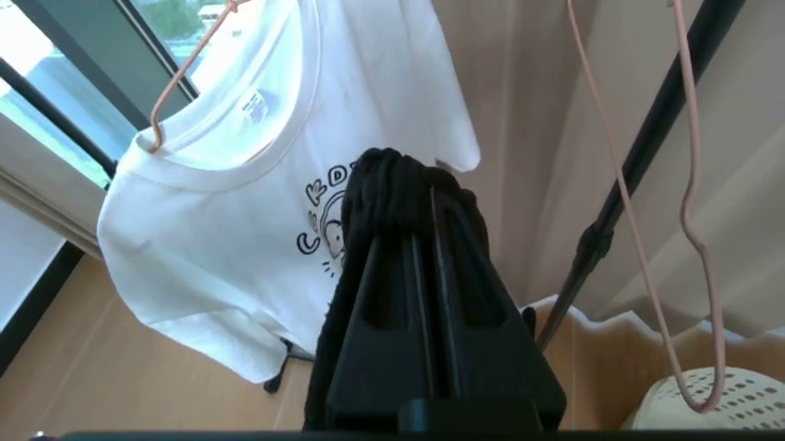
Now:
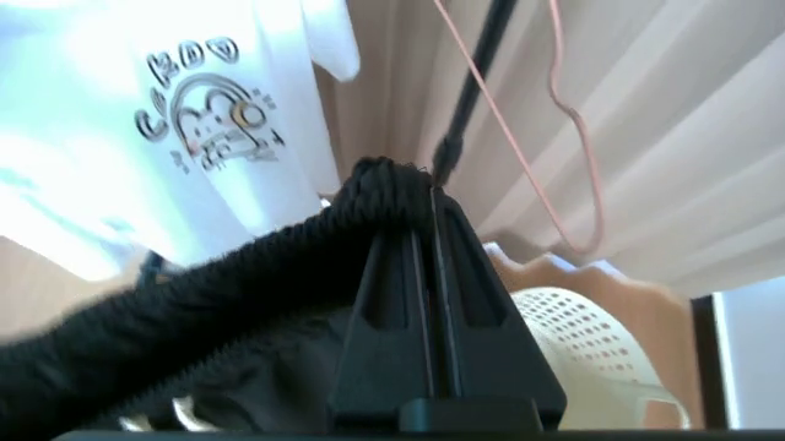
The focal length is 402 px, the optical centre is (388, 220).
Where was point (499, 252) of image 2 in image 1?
[639, 323]
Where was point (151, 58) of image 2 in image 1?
[308, 186]
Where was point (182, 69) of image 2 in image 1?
[329, 188]
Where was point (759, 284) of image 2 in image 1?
out of view
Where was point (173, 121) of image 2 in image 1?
[322, 234]
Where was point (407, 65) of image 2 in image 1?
[526, 148]
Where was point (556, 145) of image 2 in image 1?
[706, 208]
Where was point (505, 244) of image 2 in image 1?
[646, 314]
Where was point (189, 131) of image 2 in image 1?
[332, 238]
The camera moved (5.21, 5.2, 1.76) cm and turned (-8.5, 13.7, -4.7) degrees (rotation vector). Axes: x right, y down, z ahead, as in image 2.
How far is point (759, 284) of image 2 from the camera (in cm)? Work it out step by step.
Match in image 1: out of view, so can't triangulate
Depth by eye ≈ 112.3 cm
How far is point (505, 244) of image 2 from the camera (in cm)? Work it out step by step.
Match in image 1: (646, 314)
Lens distortion: small
With the camera's turn undone = (646, 314) rotated by (8.5, -13.7, 4.7) degrees = (517, 260)
Parallax in y = 260 - 244 = 16 px
Pixels from centre = 260 - 220 = 40 px
Depth = (focal length × move down - pixels from centre × move ahead) / parallax = (402 × 5.2 - 40 × 1.76) / 16 = (2090.4 - 70.4) / 16 = 2020 / 16 = 126.2 cm
